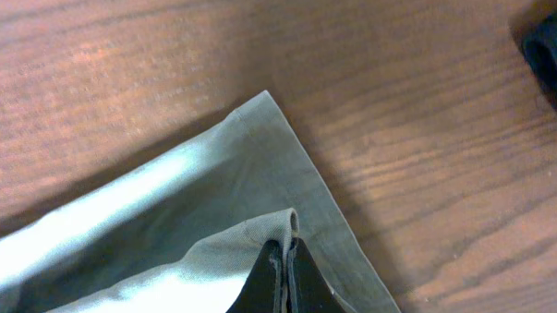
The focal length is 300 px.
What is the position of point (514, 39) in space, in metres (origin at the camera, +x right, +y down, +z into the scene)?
(0.128, -0.063, 0.158)

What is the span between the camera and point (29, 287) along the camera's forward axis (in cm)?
16.9

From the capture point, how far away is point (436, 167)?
0.164 metres

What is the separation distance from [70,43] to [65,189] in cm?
7.8

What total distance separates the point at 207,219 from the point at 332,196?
7.1 centimetres

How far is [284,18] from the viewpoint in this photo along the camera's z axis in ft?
0.510

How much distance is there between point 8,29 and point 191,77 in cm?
9.6

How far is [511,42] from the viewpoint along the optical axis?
158 mm

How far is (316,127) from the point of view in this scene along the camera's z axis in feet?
0.530

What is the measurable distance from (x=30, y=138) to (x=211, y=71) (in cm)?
10.3

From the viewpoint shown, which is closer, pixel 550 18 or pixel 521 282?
pixel 550 18

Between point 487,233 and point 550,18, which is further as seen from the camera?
point 487,233

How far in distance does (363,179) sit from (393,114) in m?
0.039

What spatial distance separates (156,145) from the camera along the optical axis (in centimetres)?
16.2

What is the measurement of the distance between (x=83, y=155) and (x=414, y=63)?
0.605 feet

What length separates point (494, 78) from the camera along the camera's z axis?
0.524ft

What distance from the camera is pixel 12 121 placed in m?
0.159

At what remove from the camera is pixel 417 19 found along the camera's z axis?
156 mm

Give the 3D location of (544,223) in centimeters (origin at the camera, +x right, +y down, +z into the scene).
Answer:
(15.3, 3.9, 16.9)

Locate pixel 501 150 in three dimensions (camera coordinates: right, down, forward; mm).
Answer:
(124, -3, 164)
